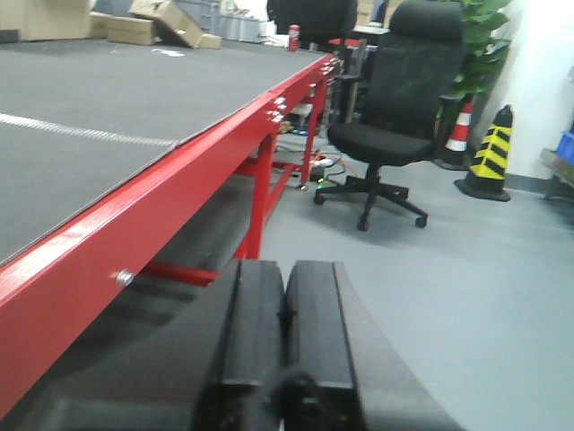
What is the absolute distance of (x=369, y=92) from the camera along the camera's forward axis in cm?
256.0

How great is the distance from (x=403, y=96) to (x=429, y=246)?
0.845 meters

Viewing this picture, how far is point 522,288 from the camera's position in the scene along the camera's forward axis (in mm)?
1956

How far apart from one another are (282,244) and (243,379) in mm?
2007

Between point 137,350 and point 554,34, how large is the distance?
3.455 meters

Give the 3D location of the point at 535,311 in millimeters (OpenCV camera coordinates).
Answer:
(1047, 470, 1806)

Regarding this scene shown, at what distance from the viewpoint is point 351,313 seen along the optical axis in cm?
9.7

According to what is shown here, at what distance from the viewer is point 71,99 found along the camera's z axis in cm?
91.4

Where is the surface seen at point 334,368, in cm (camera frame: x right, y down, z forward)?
(1.0, 3.1, 7.9)

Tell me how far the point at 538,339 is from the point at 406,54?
5.195 feet

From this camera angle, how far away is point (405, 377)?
0.076 metres

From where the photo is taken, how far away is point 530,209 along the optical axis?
112.96 inches

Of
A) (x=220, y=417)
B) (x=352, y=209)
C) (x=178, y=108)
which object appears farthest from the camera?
(x=352, y=209)

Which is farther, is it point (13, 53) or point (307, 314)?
point (13, 53)

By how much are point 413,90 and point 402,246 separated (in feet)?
2.893

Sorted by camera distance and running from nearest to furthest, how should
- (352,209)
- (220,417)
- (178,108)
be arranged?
(220,417) → (178,108) → (352,209)

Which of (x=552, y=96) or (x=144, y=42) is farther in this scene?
(x=552, y=96)

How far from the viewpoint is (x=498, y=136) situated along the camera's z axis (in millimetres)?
2909

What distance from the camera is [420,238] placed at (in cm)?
230.3

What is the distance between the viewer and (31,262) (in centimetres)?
34.9

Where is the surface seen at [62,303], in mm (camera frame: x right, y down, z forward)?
(-172, 87, 357)

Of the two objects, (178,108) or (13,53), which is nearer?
(178,108)

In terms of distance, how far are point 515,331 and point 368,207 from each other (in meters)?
0.921
